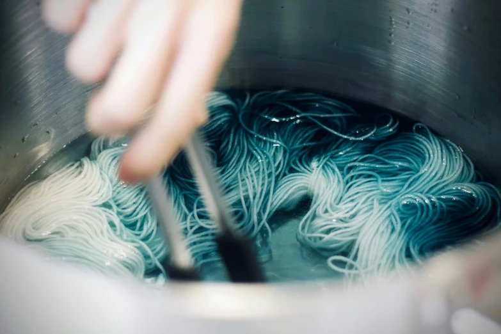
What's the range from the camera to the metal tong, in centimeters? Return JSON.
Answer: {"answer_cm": 73.2}
